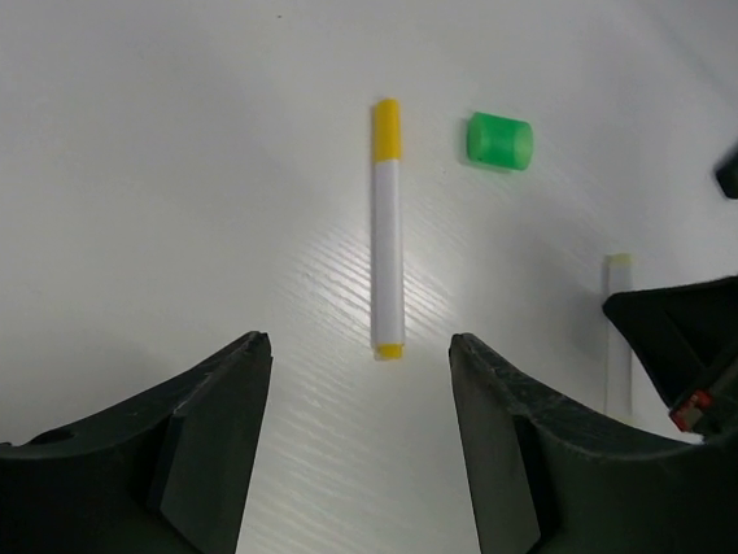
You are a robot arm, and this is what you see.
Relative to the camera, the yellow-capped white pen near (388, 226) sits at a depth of 9.5 in.
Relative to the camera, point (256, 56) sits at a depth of 9.0 in.
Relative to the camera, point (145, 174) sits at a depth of 8.1 in.
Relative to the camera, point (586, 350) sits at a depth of 10.9 in.
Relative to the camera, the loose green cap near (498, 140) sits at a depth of 10.0 in.
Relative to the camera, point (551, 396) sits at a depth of 3.7 in.
